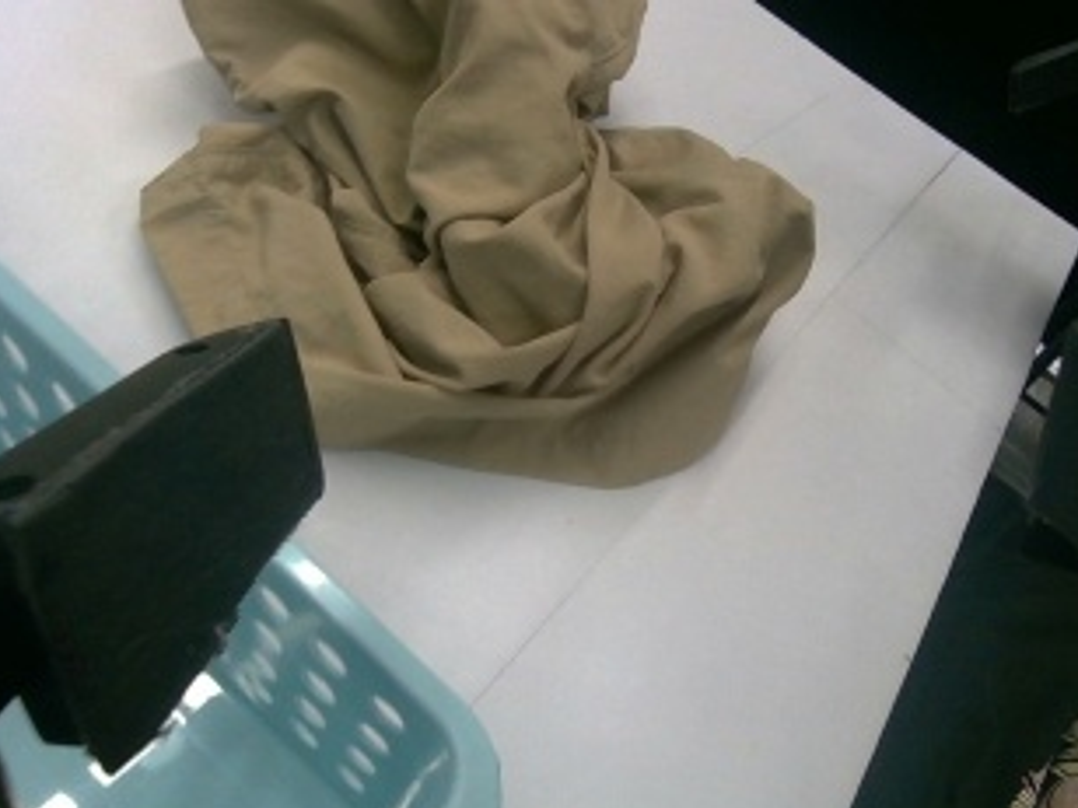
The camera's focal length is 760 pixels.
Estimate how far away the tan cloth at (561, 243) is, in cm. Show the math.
Physical size ≈ 21.5 cm
Opposite edges: (148, 243), (810, 243)
Size in the image = 810 - 148 = 662 px
Distance = focal length * physical size / size in the image = 760 * 21.5 / 662 = 24.7 cm
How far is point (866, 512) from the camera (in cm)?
30.9
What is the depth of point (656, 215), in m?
0.274
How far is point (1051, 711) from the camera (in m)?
0.278
